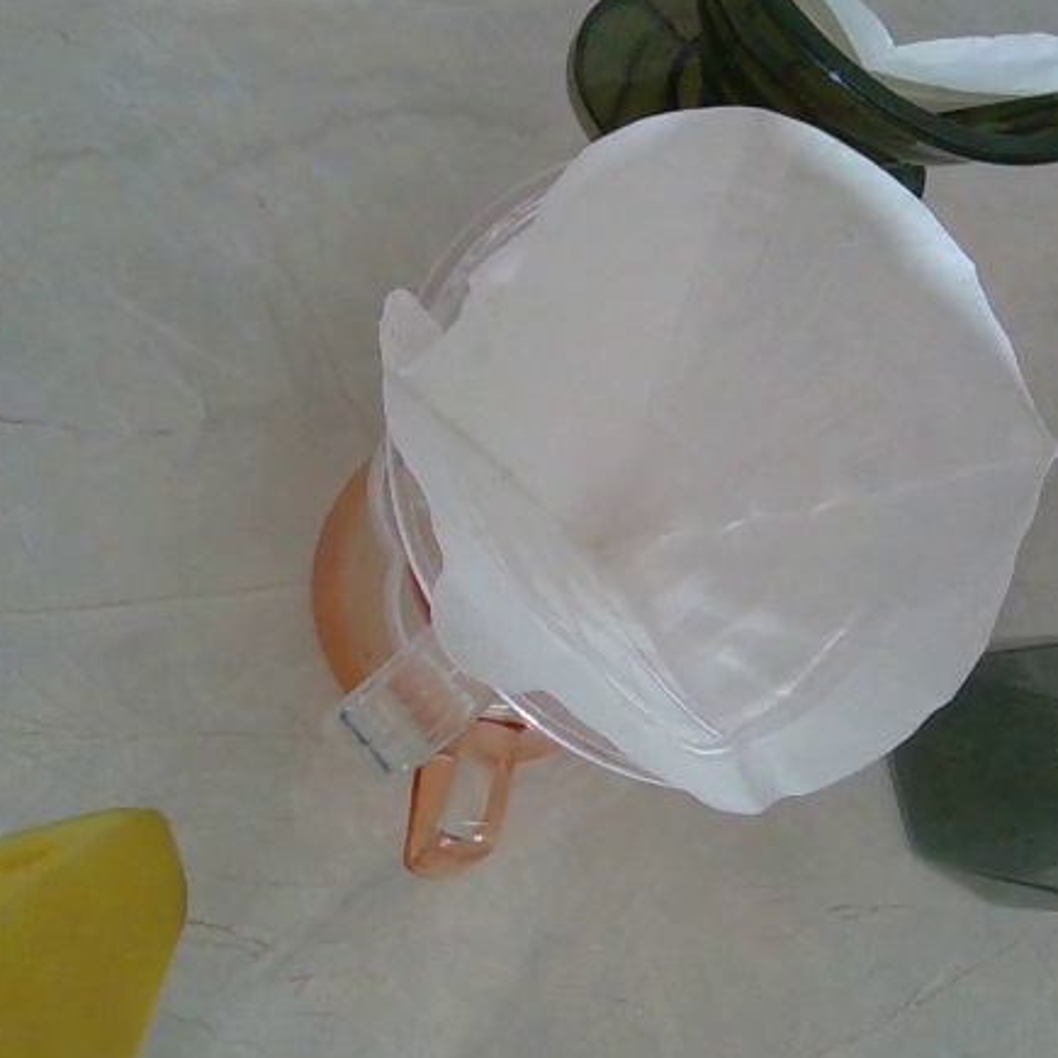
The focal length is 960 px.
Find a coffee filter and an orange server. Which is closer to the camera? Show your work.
Coffee filter: pixel (713, 436), depth ≈ 18.1 cm
Orange server: pixel (351, 606), depth ≈ 27.6 cm
Comparison: 18.1 < 27.6
Closer: coffee filter
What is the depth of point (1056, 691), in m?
0.279
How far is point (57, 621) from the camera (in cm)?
25.5
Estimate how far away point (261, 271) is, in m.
0.298
